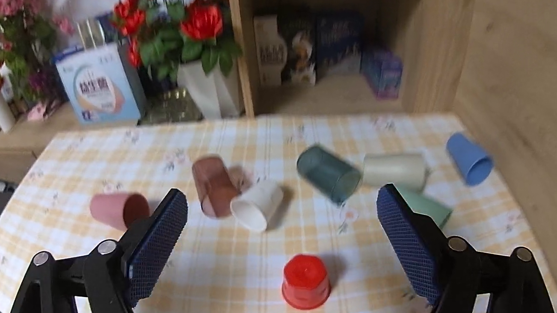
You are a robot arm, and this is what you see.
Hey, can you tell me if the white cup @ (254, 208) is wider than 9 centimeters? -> no
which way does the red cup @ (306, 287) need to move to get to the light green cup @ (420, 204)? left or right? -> right
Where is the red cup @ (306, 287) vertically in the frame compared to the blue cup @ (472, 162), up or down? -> down
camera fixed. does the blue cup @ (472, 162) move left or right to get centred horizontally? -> left
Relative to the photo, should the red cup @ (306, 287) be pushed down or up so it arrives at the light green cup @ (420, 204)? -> up
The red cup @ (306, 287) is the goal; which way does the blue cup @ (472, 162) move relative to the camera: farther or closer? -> closer
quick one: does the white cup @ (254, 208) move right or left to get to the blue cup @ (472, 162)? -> right
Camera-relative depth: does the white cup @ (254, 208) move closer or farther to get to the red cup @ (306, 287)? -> closer
